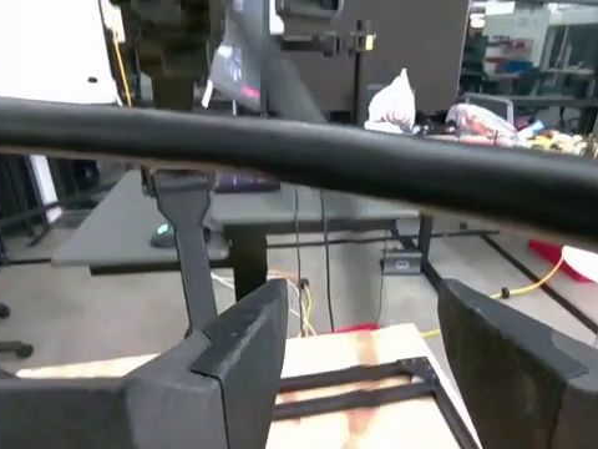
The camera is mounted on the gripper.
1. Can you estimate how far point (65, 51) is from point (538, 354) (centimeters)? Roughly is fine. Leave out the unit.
323
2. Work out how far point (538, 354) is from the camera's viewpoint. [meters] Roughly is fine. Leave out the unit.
0.06
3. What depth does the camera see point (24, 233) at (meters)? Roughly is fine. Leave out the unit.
2.81
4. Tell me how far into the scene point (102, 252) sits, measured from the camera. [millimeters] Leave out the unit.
886
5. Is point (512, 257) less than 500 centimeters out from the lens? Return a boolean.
true
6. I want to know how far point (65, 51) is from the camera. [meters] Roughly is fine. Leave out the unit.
2.68
